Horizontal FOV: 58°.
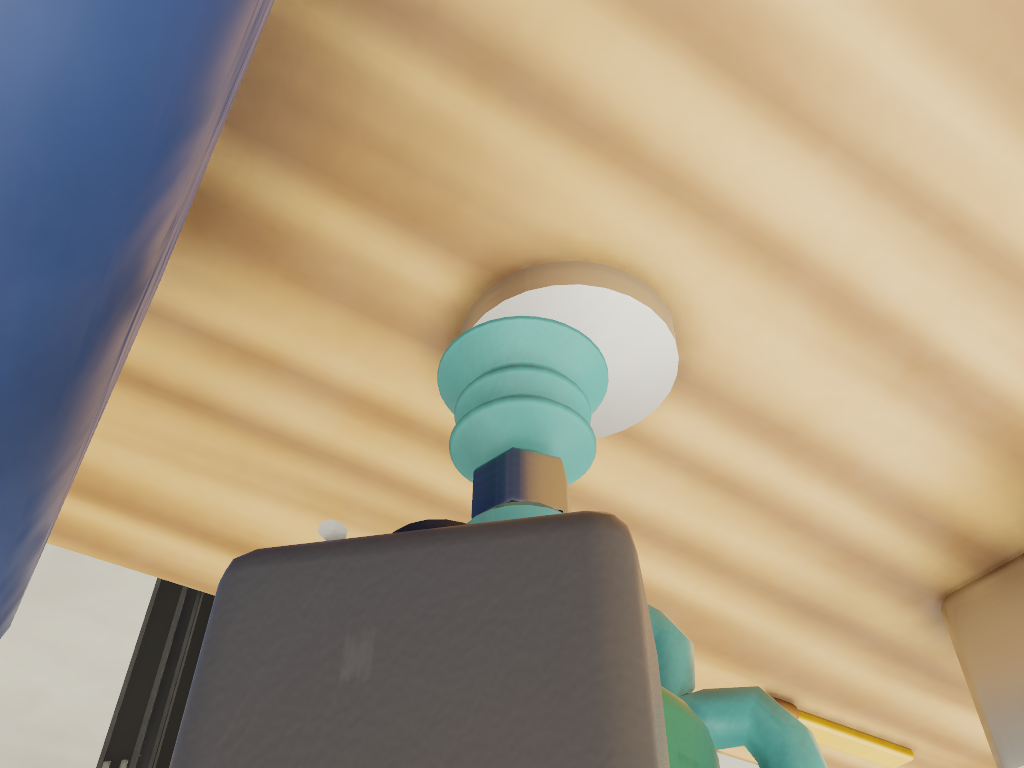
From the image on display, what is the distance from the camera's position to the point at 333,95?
0.276 metres

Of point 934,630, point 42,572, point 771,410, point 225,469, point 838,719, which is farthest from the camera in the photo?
point 42,572

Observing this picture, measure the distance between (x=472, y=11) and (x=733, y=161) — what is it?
93 millimetres

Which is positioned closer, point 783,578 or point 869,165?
point 869,165

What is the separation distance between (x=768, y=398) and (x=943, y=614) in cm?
18.5

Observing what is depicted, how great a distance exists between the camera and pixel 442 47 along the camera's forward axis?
26.5 centimetres

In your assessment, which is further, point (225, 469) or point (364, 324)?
point (225, 469)

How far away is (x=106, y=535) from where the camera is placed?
43.5 cm

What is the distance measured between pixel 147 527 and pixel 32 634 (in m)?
2.074

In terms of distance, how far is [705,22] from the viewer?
259mm

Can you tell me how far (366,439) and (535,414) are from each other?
10.78 inches

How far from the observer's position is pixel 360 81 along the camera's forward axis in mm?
272

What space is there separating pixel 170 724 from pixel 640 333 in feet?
4.190

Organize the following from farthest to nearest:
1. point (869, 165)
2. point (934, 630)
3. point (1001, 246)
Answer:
point (934, 630) > point (1001, 246) > point (869, 165)

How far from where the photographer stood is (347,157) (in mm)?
290

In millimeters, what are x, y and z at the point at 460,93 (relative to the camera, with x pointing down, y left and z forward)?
(-86, 15, 275)

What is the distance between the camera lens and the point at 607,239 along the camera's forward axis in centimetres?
31.2

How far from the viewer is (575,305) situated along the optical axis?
31.4cm

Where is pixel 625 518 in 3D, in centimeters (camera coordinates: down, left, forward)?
(6.1, -5.2, 42.3)

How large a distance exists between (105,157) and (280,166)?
0.663 feet

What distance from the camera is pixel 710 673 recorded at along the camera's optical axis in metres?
0.525

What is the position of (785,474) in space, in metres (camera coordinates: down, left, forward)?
(0.039, -0.118, 0.399)

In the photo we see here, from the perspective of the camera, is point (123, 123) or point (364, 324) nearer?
point (123, 123)
